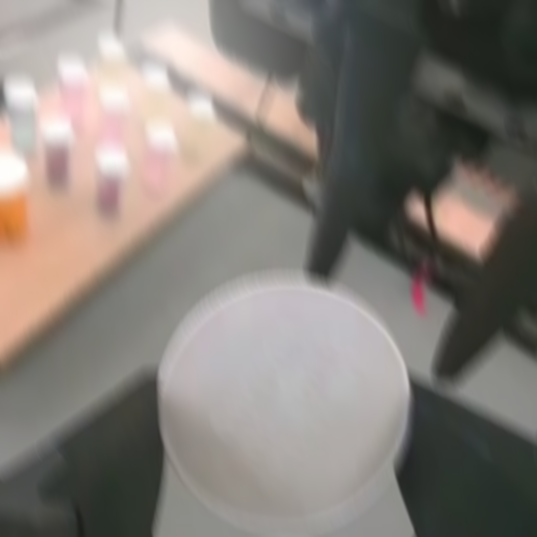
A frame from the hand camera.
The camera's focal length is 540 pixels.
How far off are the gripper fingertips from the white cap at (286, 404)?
1.7 cm

